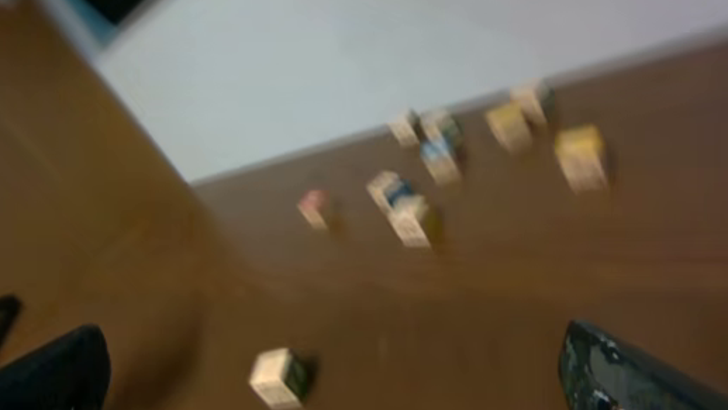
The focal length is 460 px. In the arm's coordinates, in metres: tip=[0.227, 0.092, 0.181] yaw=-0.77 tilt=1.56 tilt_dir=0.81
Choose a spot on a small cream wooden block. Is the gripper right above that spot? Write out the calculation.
Small cream wooden block: at (578, 144)
Where the gripper would land: below the picture
Offset right in the picture ~ 0.150 m
Offset up in the picture ~ 0.290 m
Picture right, in the arm's axes = (cos(yaw), sin(yaw)) = (cos(-0.77), sin(-0.77)) = (0.718, -0.696)
Picture up, in the arm's axes = (-sin(yaw), cos(yaw)) = (0.696, 0.718)
Move = offset right * picture right + offset up * picture up = 0.150 * (0.718, -0.696) + 0.290 * (0.696, 0.718) = (0.310, 0.104) m
Goal = tip + move = (0.227, 0.092) + (0.310, 0.104) = (0.537, 0.196) m
Distance to move = sqrt(0.310**2 + 0.104**2) = 0.327 m
Lined up (within 0.02 m)? 0.327 >= 0.02, so no
